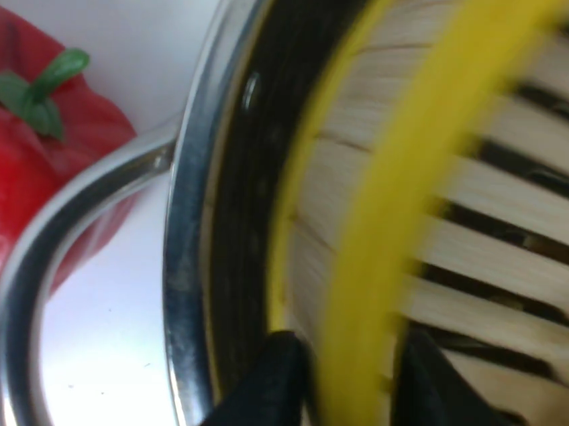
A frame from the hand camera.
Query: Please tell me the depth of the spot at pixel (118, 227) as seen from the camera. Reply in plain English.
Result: 18 cm.
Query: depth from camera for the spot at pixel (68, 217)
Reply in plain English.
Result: I'd say 12 cm.
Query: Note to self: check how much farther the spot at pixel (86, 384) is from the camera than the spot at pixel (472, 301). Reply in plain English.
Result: My estimate is 4 cm.
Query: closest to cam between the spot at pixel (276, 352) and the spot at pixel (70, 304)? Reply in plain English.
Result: Going with the spot at pixel (276, 352).
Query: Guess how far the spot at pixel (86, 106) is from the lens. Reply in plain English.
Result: That's 17 cm.
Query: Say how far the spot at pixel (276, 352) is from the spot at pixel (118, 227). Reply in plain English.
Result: Approximately 9 cm.
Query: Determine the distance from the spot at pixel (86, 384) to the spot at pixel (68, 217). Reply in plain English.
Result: It's about 9 cm.
